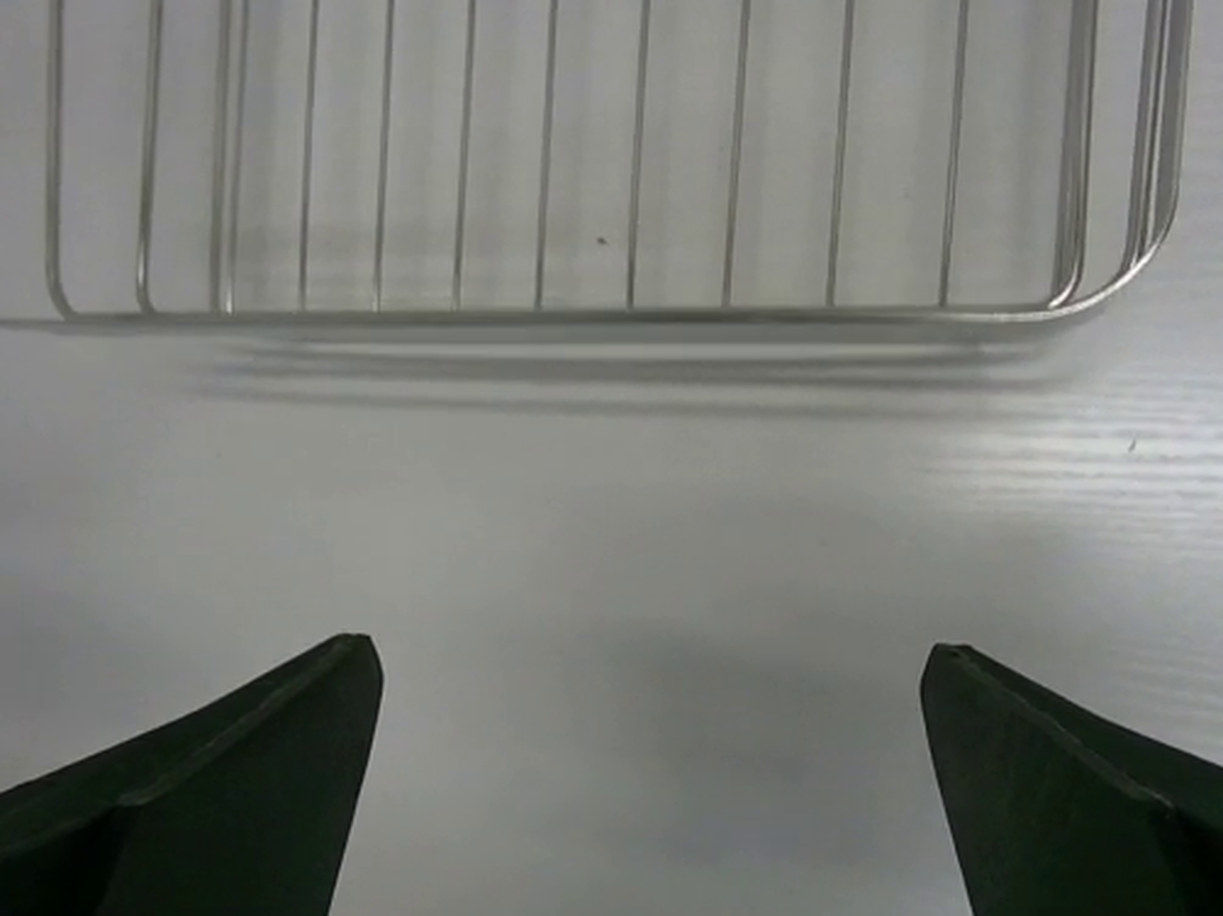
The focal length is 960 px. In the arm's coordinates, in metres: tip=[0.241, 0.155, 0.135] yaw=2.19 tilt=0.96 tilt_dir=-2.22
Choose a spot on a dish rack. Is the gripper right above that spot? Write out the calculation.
Dish rack: pixel (412, 137)
Where the gripper would land: (838, 620)
Offset right in the image ≈ -0.145 m
Offset up in the image ≈ 0.167 m
Image right, in the arm's axes = (cos(yaw), sin(yaw)) = (cos(2.19), sin(2.19)) = (-0.580, 0.814)
Image up, in the arm's axes = (-sin(yaw), cos(yaw)) = (-0.814, -0.580)
Move = offset right * image right + offset up * image up = -0.145 * (-0.580, 0.814) + 0.167 * (-0.814, -0.580) = (-0.052, -0.215) m
Target = tip + move = (0.241, 0.155) + (-0.052, -0.215) = (0.189, -0.060) m
Length of the move = sqrt((-0.052)^2 + (-0.215)^2) = 0.221 m
Lined up (within 0.02 m)? 0.221 >= 0.02, so no
